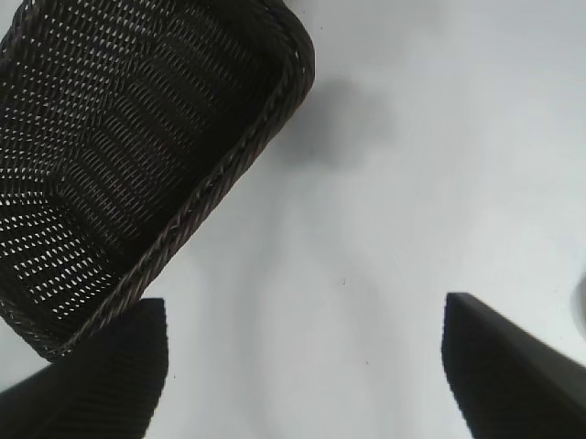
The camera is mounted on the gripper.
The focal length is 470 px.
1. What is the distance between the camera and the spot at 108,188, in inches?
In this image, the depth of the spot at 108,188 is roughly 14.8in.
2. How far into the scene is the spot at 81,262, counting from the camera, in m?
From the lens, the spot at 81,262 is about 0.365m away.
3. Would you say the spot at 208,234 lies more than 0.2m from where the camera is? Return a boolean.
True
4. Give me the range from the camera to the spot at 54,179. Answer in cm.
The depth of the spot at 54,179 is 38.4cm.
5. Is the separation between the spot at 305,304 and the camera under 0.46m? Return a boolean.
True
